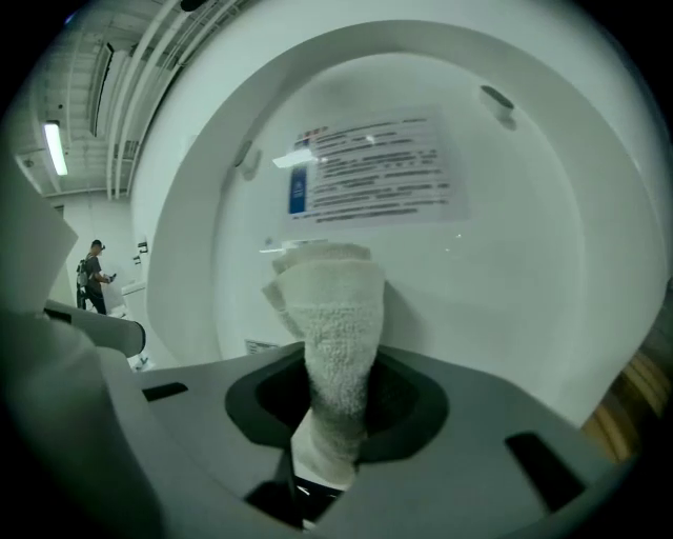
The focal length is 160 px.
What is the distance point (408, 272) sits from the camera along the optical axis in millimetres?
105

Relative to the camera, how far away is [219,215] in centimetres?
15.9

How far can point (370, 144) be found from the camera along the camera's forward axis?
11.2 centimetres

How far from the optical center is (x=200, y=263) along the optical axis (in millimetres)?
152

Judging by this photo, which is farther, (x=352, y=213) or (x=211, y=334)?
(x=211, y=334)

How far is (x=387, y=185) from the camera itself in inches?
4.29

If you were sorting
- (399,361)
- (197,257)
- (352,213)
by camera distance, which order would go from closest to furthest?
(399,361)
(352,213)
(197,257)

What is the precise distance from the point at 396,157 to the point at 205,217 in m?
0.210

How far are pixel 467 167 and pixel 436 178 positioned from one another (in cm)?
2.8

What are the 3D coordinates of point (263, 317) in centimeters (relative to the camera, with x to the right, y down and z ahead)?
(-7.3, 4.9, 14.2)

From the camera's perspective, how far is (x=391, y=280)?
10.8cm

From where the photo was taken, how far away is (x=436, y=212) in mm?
98

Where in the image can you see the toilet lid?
(526, 243)

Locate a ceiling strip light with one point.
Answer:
[51, 146]

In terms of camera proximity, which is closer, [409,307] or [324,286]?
[324,286]

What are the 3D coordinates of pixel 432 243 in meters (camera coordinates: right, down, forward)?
(0.064, -0.016, 0.099)

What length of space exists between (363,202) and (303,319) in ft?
0.301

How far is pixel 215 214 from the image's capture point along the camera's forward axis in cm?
15.9

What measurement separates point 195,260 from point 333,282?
0.594 feet
